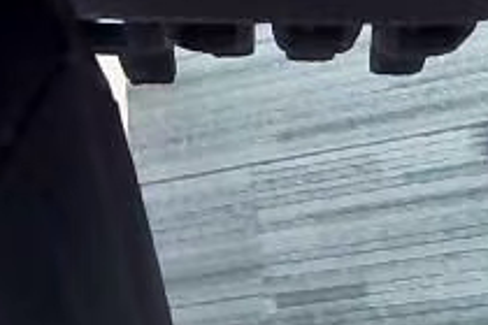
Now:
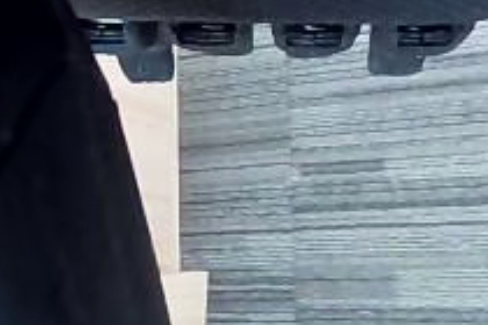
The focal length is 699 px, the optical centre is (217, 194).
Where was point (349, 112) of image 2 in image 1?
[322, 235]
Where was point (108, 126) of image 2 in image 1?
on the gripper
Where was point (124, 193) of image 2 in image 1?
on the gripper
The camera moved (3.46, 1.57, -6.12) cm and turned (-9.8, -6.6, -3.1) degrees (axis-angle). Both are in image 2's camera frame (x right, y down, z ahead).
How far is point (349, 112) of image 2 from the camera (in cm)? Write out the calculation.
In image 1: (322, 235)
Lens distortion: small
Without the rotation = (322, 235) rotated by (9.8, 6.6, 3.1) degrees = (408, 123)
Parallax in x = 408 - 349 = 59 px
Pixels from centre = 408 - 217 = 191 px
Depth = (focal length * move right - pixels from centre * move ahead) / parallax = (699 * 3.46 - 191 * (-6.12)) / 59 = (2418.54 - (-1168.92)) / 59 = 3587.46 / 59 = 60.8 cm
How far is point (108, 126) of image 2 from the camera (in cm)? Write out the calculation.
In image 1: it moves with the camera, so can't triangulate
Depth by eye: about 6.8 cm
